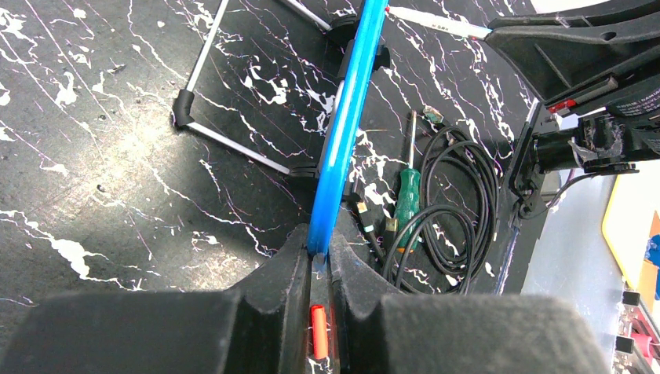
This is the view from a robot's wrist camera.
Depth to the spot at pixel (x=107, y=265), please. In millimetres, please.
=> 212mm
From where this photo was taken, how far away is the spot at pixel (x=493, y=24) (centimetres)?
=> 28.6cm
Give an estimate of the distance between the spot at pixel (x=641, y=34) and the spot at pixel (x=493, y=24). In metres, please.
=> 0.097m
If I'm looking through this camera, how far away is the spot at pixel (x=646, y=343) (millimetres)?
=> 767mm
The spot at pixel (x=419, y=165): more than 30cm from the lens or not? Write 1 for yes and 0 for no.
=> 1
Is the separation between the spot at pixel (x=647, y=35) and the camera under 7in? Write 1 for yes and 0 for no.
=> 0
